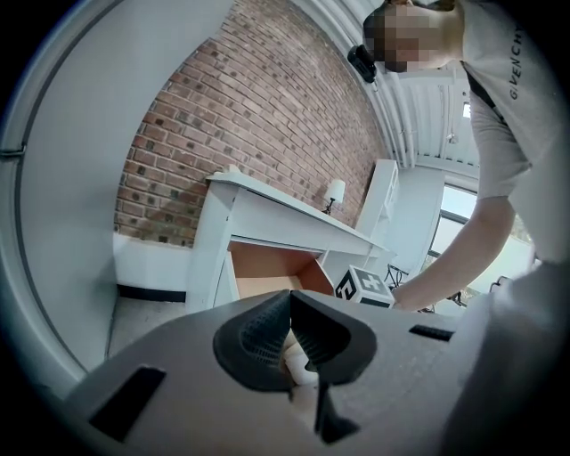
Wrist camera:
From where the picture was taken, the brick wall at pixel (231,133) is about 0.578 metres away.
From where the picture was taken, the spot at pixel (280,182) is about 0.855 metres away.
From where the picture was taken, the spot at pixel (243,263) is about 0.285 metres away.
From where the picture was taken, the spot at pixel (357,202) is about 1.627 metres away.
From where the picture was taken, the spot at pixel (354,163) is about 1.327 metres away.
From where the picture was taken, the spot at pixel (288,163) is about 0.842 metres away.
